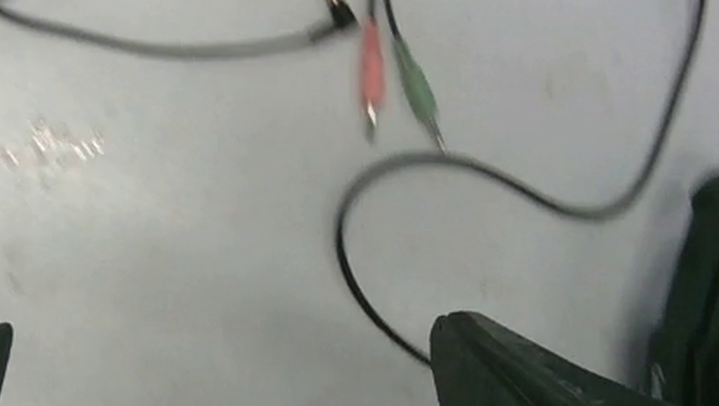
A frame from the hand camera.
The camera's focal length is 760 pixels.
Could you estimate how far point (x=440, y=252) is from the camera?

About 31.7 centimeters.

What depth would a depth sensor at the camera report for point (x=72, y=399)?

It's 26.8 centimeters away.

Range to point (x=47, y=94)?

Its depth is about 26.9 centimeters.

